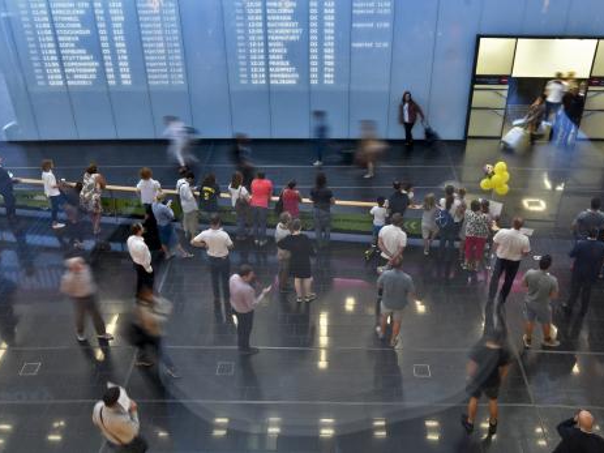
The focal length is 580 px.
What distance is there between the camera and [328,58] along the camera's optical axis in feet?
45.6

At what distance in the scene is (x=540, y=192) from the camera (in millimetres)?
12155

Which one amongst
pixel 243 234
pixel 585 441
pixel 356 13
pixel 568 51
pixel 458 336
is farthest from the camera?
pixel 568 51

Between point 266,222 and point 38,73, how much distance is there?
8185 millimetres

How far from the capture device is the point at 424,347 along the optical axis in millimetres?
7848

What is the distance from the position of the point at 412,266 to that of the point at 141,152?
819cm

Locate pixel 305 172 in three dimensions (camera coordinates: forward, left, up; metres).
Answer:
(13.26, -0.08, 1.21)

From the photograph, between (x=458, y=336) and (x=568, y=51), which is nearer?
(x=458, y=336)

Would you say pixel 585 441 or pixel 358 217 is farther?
pixel 358 217

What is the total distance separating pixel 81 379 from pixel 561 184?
10.1 metres

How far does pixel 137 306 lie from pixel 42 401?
1.63m

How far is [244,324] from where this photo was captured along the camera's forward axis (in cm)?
740

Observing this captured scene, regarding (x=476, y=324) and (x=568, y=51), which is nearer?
(x=476, y=324)

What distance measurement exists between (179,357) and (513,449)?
4.11 metres

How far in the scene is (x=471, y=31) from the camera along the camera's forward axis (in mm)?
13465

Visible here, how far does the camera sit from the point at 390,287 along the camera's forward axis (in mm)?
7251

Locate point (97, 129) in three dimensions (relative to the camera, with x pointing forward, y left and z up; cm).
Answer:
(1513, 542, 256)

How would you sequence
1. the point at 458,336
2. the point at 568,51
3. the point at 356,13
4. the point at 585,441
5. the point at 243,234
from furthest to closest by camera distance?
1. the point at 568,51
2. the point at 356,13
3. the point at 243,234
4. the point at 458,336
5. the point at 585,441

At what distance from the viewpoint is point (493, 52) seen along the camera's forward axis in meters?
14.0

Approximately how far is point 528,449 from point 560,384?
4.02ft

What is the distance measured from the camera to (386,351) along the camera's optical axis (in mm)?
7758

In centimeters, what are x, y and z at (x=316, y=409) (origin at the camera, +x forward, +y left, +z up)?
(689, -16, -215)

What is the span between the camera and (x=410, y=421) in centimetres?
676
